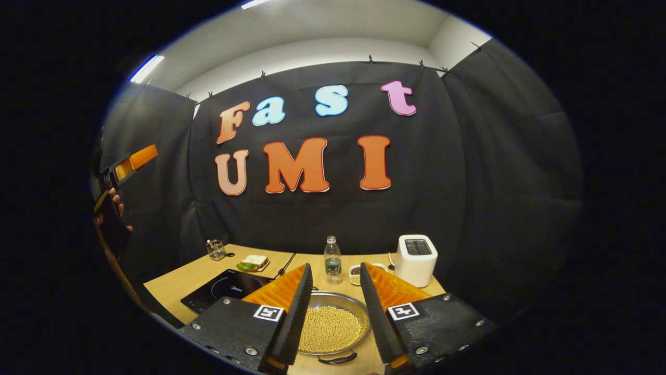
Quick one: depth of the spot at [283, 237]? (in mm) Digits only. 929
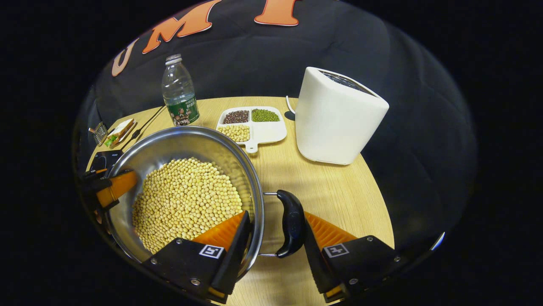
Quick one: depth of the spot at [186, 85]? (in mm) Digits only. 158
